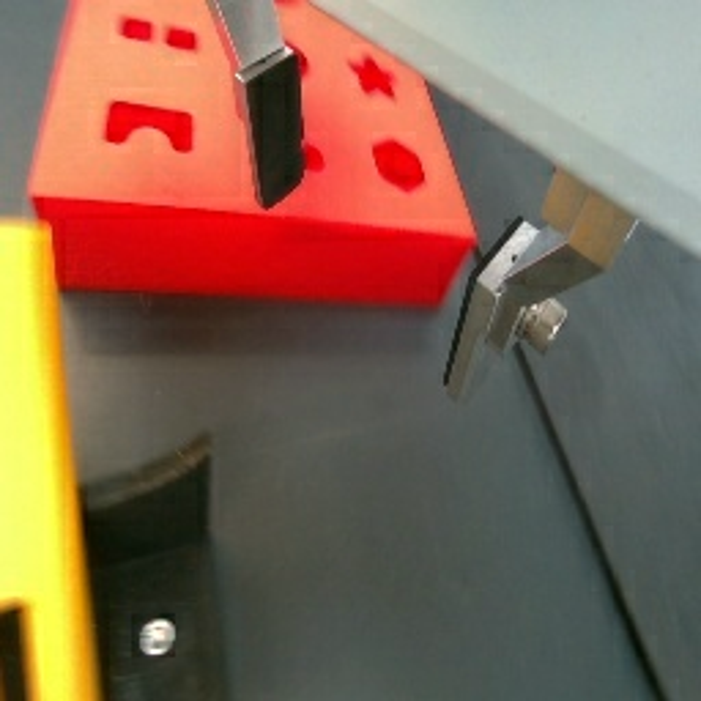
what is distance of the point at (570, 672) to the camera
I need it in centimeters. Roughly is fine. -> 21
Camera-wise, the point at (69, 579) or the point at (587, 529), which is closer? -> point at (69, 579)
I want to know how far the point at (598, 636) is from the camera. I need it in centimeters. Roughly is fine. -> 22
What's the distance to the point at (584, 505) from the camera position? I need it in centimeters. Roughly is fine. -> 25
